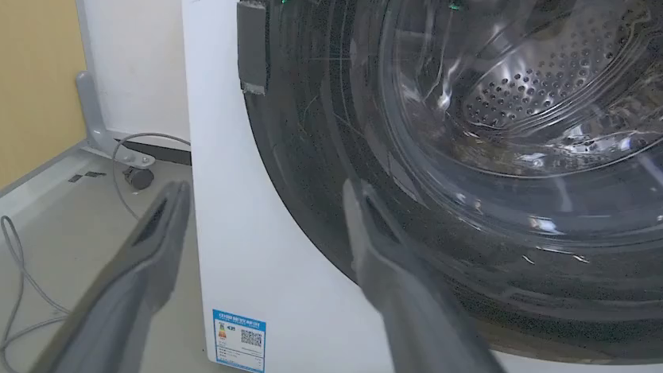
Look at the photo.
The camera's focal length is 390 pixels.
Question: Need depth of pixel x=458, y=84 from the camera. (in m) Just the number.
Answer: 0.335

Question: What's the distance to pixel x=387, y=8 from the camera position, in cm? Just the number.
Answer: 27.9

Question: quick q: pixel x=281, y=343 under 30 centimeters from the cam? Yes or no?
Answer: No

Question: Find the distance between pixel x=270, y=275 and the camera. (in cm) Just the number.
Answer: 42.1

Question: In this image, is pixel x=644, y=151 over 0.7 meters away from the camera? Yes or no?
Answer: No

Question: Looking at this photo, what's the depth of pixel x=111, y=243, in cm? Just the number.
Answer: 74.6

